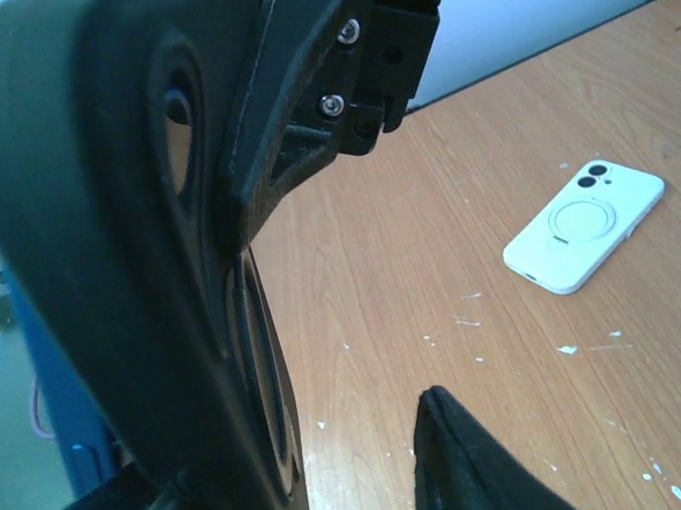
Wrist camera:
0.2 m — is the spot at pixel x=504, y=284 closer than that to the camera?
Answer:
no
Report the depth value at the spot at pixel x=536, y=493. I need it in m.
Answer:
About 0.060 m.
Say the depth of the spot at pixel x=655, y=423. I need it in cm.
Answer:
I'd say 32.4 cm.
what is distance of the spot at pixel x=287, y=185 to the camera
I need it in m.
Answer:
About 0.107 m.
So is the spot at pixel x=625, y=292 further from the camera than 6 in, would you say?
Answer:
yes
